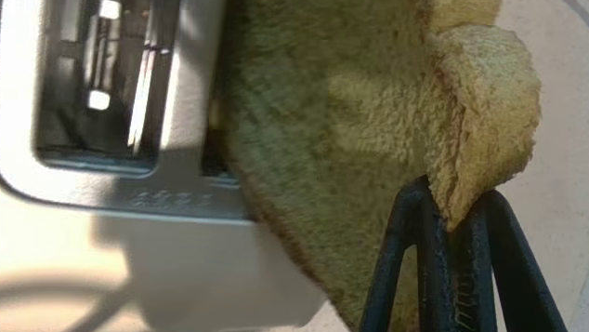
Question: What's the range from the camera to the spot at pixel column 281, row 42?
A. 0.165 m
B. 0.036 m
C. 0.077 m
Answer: A. 0.165 m

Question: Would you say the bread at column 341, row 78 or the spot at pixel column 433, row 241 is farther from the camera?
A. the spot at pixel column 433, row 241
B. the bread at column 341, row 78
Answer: B. the bread at column 341, row 78

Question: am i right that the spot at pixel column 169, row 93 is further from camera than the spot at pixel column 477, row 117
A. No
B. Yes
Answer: B. Yes

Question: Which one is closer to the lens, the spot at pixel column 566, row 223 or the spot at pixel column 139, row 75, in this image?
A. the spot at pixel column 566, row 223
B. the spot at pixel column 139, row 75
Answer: B. the spot at pixel column 139, row 75

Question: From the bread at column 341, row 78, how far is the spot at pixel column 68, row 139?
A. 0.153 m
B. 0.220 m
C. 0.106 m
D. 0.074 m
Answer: D. 0.074 m

